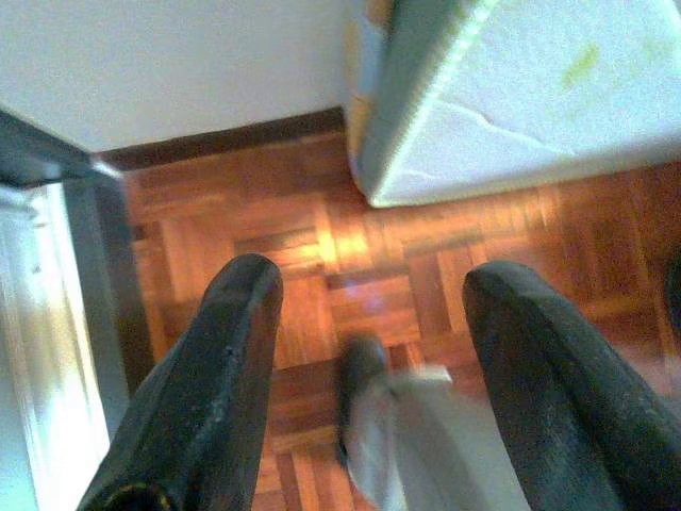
Guess how far the spot at pixel (628, 300) is from the lens. Measure in centimetres.

66.7 centimetres

what is distance of the floor at (318, 266) to the camera
Measure in centimetres.

66.3 centimetres

Report the depth value at the spot at pixel (272, 65). Measure in centimetres.

45.5 centimetres

Compare the depth of the spot at pixel (42, 84) and the spot at pixel (558, 224); which is closer to the camera?

the spot at pixel (42, 84)

whats closer to the camera the spot at pixel (399, 163) or the spot at pixel (190, 252)

the spot at pixel (399, 163)

Checking: how far is the spot at pixel (193, 152) from my camera right now? Measure in centimetres.

64.0 centimetres

